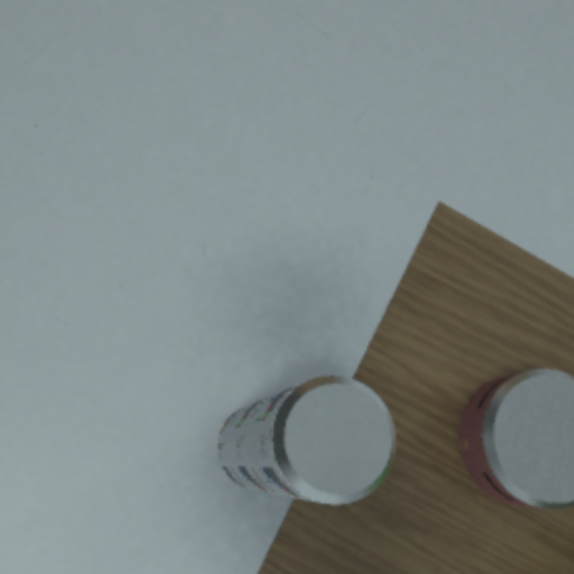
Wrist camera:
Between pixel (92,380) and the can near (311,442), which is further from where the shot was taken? Pixel (92,380)
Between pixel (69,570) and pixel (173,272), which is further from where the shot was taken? Pixel (173,272)
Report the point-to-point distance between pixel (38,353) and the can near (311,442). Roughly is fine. 19 centimetres
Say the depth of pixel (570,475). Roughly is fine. 38 centimetres
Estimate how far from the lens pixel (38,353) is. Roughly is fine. 34 centimetres
